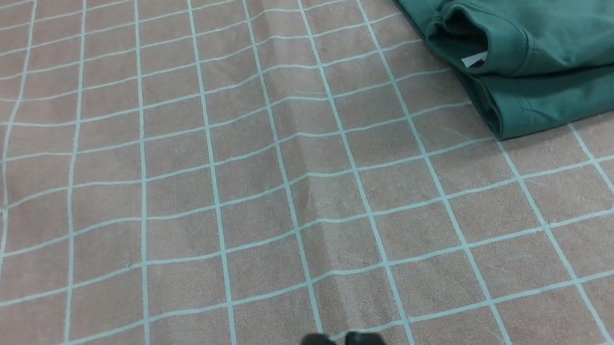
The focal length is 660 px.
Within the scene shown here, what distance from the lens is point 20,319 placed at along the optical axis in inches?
15.40

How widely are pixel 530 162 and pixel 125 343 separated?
0.26 metres

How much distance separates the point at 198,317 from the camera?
371mm

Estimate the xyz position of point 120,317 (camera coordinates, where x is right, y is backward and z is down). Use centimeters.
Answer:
(-10.7, -38.1, 8.4)

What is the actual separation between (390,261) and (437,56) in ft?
0.62

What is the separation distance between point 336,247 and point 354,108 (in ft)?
0.41

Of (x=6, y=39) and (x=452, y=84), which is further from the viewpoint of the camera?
(x=6, y=39)

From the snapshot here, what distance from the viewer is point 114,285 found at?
0.40 m

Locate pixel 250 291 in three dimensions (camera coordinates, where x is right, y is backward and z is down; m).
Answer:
(-0.033, -0.379, 0.068)

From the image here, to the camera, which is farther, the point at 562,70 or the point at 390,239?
the point at 562,70

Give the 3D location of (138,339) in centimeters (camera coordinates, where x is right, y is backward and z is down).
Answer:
(-9.4, -36.8, 9.3)

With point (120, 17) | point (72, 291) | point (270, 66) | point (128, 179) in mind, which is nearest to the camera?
point (72, 291)

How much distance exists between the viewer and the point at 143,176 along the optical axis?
1.504ft

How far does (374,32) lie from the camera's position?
0.53 m

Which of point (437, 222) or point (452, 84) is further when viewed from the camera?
point (452, 84)

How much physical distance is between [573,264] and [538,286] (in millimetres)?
25

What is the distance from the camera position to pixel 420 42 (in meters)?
0.51

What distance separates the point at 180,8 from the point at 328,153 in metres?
0.24

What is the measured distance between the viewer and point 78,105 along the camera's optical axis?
0.53 m

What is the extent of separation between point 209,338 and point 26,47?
361 mm

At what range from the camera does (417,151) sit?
432mm

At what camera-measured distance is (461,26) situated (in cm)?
46.0

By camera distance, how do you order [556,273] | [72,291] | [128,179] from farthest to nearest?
1. [128,179]
2. [72,291]
3. [556,273]
